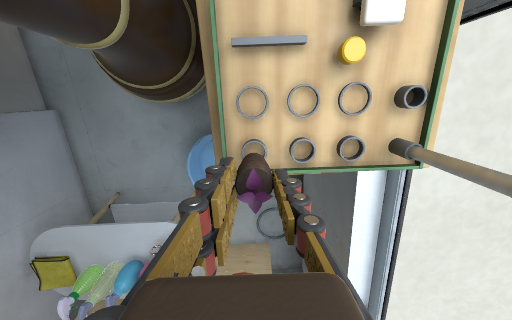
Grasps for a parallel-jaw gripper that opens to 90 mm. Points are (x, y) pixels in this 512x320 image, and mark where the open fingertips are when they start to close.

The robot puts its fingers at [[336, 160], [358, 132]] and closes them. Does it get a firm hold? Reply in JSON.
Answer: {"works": true}

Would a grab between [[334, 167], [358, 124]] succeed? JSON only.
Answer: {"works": false, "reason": "blocked"}

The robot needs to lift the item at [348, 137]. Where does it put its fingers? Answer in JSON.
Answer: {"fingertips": [[331, 142], [368, 148]]}

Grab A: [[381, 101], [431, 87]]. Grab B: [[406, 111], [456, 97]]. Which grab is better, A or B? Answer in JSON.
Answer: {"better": "A", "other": "finger_hits_object"}

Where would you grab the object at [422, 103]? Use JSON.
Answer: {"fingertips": [[402, 116], [411, 76]]}

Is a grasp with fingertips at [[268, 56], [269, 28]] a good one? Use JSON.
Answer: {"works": true}

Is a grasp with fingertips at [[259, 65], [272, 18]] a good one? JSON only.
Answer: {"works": true}

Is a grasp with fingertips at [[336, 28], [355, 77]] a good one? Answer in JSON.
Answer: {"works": true}

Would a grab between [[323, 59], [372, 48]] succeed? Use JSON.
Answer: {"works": true}

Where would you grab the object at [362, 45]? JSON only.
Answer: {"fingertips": [[341, 32], [352, 73]]}

